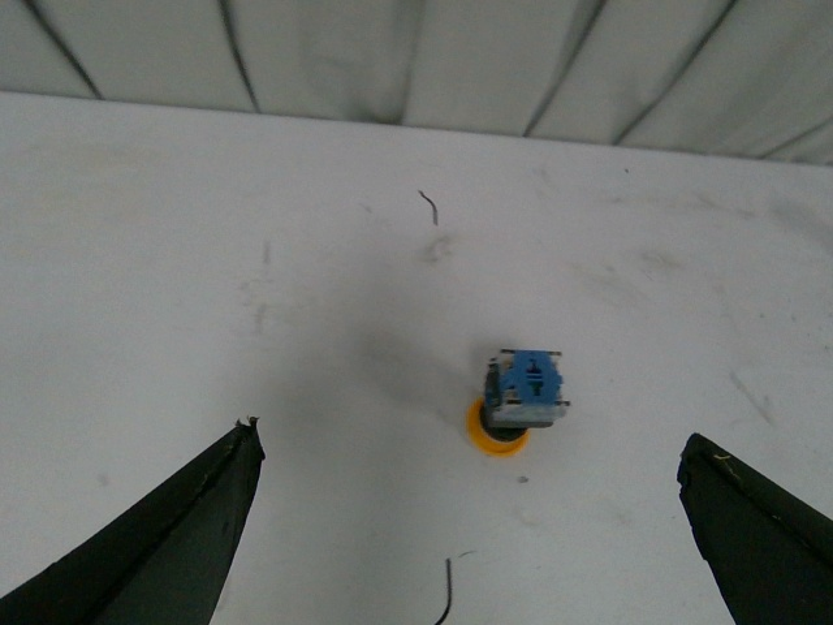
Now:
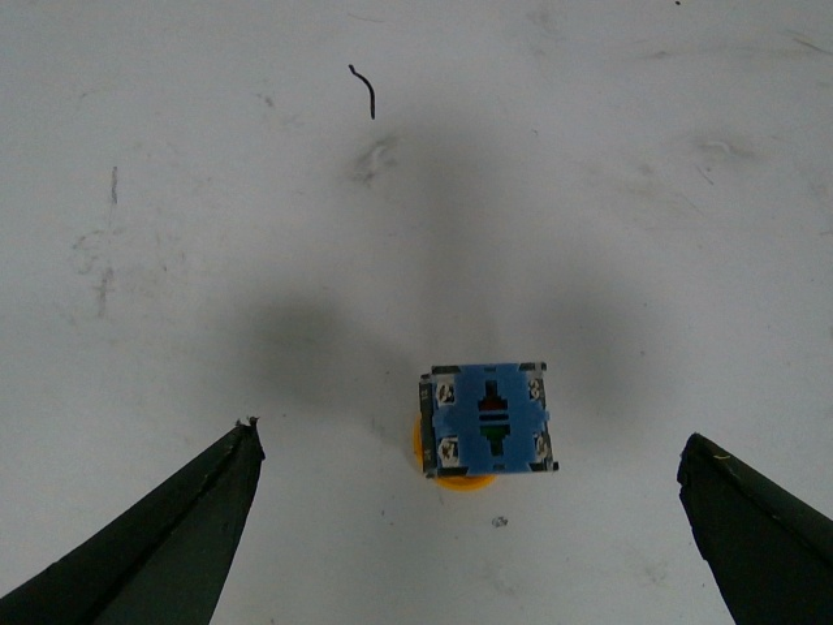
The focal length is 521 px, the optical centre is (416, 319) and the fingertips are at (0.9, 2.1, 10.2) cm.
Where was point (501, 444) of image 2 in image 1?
[539, 390]
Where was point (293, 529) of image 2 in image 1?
[386, 477]
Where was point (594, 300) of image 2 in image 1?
[580, 345]
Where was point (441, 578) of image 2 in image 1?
[485, 513]
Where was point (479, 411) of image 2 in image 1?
[527, 373]
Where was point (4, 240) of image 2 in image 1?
[194, 281]
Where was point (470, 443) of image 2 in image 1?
[523, 388]
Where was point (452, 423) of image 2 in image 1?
[512, 378]
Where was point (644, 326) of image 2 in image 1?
[613, 363]
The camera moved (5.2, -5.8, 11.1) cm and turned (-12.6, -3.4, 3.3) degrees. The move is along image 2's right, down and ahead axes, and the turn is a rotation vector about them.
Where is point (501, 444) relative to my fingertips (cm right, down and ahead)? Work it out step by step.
Match in image 1: (539, 390)
Lens distortion: small
Without the rotation = (539, 390) rotated by (12.6, 3.4, -3.3) degrees = (572, 267)
Parallax in y = 267 − 444 = -177 px
Pixels from centre = 267 − 319 = -52 px
Depth = (focal length × move down − pixels from centre × move ahead) ÷ parallax = (521 × (-5.8) − (-52) × 11.1) ÷ (-177) = (-3021.8 − (-577.2)) ÷ (-177) = -2444.6 ÷ (-177) = 13.8 cm
Right of the camera = (x − centre x) × depth ÷ focal length = (501 − 416) × 13.8 ÷ 521 = 2.3 cm
Down from the camera = (y − centre y) × depth ÷ focal length = (444 − 319) × 13.8 ÷ 521 = 3.3 cm
From the fingertips = (right, down, depth) − fingertips = (2.3, 3.3, 13.8) − (0.9, 2.1, 10.2) = (1.4, 1.2, 3.6) cm
Would the fingertips close on that exact spot? no
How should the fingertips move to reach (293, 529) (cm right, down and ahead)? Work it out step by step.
Match in image 1: (386, 477)
Lens distortion: small
Without the rotation = (386, 477) rotated by (12.6, 3.4, -3.3) degrees = (423, 358)
Parallax in y = 358 − 529 = -171 px
Pixels from centre = 358 − 319 = 39 px
Depth = (focal length × move down − pixels from centre × move ahead) ÷ parallax = (521 × (-5.8) − 39 × 11.1) ÷ (-171) = (-3021.8 − 432.9) ÷ (-171) = -3454.7 ÷ (-171) = 20.2 cm
Right of the camera = (x − centre x) × depth ÷ focal length = (293 − 416) × 20.2 ÷ 521 = -4.8 cm
Down from the camera = (y − centre y) × depth ÷ focal length = (529 − 319) × 20.2 ÷ 521 = 8.1 cm
From the fingertips = (right, down, depth) − fingertips = (-4.8, 8.1, 20.2) − (0.9, 2.1, 10.2) = (-5.7, 6.0, 10.0) cm
Would the fingertips close on that exact spot? no
